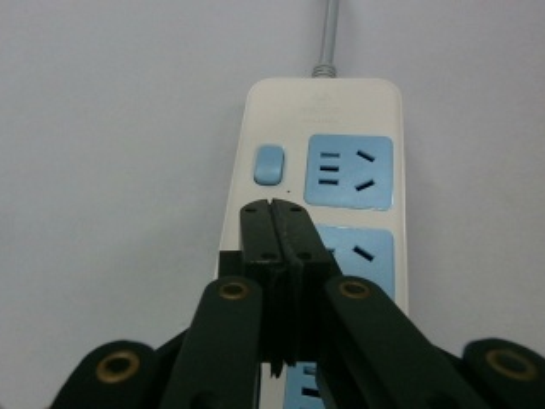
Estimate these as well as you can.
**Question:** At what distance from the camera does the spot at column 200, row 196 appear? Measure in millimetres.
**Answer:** 189 millimeters

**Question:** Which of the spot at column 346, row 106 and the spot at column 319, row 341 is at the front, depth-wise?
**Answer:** the spot at column 319, row 341

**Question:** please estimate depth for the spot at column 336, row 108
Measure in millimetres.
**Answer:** 169 millimeters

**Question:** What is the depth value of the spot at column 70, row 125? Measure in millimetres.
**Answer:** 217 millimeters

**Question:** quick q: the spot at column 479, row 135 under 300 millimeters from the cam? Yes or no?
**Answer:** yes

